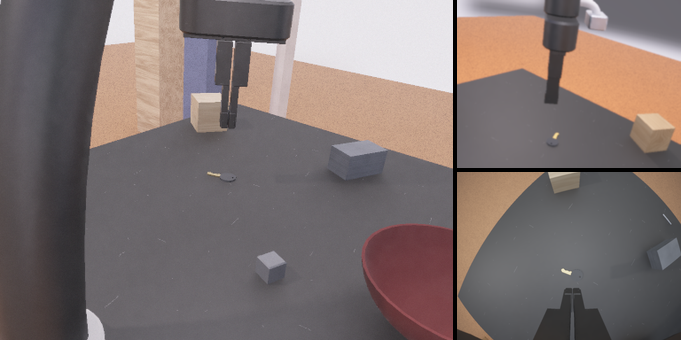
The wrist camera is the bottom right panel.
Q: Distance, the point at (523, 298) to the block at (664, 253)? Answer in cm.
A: about 34.7cm
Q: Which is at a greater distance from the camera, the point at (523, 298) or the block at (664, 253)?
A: the point at (523, 298)
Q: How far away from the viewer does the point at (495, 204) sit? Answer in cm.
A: about 104.3cm
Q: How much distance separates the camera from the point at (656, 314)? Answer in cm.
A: about 24.5cm
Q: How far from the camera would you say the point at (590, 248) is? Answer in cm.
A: about 25.3cm
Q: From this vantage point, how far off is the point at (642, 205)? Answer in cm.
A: about 24.7cm
